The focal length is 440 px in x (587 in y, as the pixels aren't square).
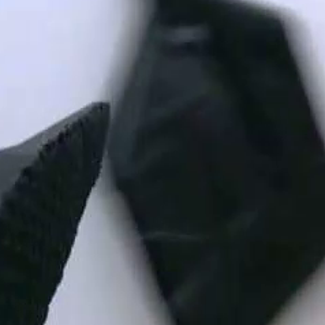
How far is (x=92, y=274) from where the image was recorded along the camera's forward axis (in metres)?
0.522

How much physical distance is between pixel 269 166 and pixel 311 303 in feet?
0.565

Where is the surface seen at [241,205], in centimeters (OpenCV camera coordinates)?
(9.9, 4.1, 55.5)

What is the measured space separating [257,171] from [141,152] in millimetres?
153

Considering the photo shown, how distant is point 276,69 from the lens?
22.90 inches

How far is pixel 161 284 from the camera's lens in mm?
520

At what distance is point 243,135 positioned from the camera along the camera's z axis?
561 millimetres

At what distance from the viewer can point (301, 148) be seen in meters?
0.586

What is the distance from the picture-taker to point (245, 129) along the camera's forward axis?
0.563 meters

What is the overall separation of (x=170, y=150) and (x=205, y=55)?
0.104 meters

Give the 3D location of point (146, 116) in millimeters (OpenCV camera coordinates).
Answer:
(-15, -39, 520)

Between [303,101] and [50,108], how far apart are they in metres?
0.324

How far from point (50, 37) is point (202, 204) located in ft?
0.730

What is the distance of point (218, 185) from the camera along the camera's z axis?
0.547m

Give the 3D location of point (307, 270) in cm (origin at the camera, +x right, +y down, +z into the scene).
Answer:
(19.6, 11.2, 58.4)

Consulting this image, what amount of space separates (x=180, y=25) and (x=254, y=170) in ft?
0.543

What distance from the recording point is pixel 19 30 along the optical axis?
51.5 cm

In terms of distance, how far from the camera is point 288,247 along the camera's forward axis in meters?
0.575
